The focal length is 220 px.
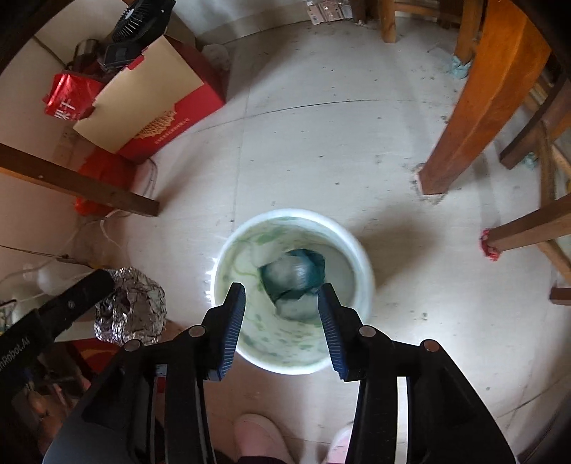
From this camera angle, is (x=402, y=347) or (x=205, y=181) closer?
(x=402, y=347)

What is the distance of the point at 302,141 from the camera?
17.62 inches

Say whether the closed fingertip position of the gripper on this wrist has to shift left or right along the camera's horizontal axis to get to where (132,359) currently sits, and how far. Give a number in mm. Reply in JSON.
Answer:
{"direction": "left", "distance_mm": 55}

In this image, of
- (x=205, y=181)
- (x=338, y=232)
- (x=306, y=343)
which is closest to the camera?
(x=338, y=232)

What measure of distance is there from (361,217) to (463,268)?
239 millimetres

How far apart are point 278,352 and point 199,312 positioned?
294 mm

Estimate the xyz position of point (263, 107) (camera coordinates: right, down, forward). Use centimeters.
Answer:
(-4.0, -32.9, 49.4)

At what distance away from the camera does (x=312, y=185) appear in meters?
0.428

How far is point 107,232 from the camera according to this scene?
64.6 centimetres

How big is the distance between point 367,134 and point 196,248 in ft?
1.521

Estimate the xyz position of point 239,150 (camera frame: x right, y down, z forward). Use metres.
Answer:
(-0.096, -0.207, 0.496)

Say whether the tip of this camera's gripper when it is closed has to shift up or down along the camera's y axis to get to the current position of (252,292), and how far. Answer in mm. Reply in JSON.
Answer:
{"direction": "down", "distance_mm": 47}

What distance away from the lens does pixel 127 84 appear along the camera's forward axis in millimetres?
320

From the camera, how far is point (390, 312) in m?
0.350

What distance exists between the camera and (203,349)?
73 mm

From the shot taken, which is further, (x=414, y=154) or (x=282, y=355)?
(x=414, y=154)

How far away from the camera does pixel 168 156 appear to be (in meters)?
0.581

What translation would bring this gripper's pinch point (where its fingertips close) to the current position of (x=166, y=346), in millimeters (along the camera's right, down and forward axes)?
(-46, 7, -58)

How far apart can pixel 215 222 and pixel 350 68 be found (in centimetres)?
53.2

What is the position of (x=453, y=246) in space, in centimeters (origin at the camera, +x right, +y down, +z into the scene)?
(33.4, 1.9, 32.3)

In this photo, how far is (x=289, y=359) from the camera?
0.231 meters

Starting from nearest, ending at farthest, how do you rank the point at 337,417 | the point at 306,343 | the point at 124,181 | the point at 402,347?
the point at 402,347
the point at 306,343
the point at 337,417
the point at 124,181

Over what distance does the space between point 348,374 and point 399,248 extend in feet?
1.168

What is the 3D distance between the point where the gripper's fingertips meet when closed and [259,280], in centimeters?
21.5

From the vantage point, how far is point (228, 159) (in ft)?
1.646

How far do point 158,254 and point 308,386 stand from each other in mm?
495

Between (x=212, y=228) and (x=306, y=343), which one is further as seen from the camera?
(x=212, y=228)
